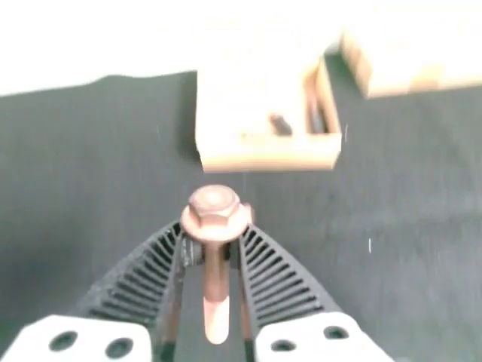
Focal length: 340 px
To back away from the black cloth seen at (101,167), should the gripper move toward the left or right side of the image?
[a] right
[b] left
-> a
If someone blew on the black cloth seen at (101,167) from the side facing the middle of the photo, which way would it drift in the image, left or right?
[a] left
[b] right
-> a
